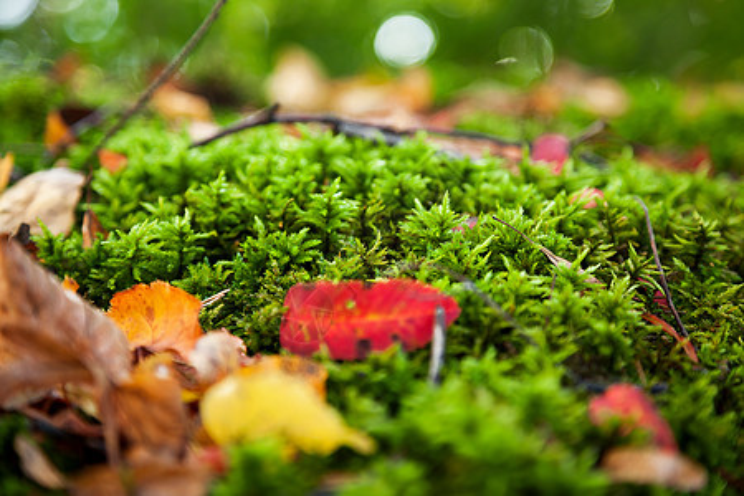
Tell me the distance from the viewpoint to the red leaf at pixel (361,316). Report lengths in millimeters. 195
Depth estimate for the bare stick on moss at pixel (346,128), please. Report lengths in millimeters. 332
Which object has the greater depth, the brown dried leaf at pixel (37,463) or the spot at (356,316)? spot at (356,316)
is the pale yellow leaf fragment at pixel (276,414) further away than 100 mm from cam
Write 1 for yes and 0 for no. 1
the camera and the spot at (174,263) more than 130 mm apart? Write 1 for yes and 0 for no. 1
